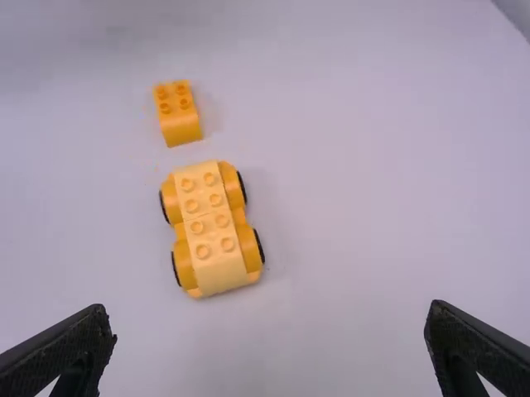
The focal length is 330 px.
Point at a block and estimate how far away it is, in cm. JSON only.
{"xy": [174, 98], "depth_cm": 26.9}
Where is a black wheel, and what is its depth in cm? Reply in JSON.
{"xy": [262, 255], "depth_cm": 22.0}
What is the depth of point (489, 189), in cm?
27.1
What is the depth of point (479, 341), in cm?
7.1
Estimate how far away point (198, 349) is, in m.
0.22
